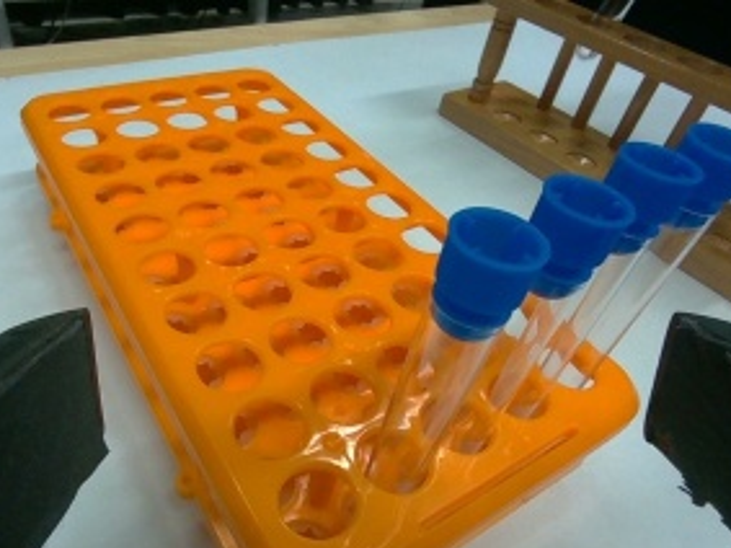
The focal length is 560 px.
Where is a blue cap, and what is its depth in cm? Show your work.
Location: (481, 295)
Opposite edges: (451, 335), (511, 214)
Size in pixels = sqrt((511 - 451)^2 + (335 - 214)^2) = 135 px
Physical size ≈ 2.2 cm
Depth = focal length * physical size / size in pixels = 560 * 2.2 / 135 = 9.1 cm
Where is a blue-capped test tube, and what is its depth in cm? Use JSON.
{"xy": [504, 262], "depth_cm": 9.5}
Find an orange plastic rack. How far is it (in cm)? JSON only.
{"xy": [254, 239], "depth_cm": 19.5}
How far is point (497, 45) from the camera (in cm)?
35.5
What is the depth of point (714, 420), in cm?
7.7
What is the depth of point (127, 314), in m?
0.167
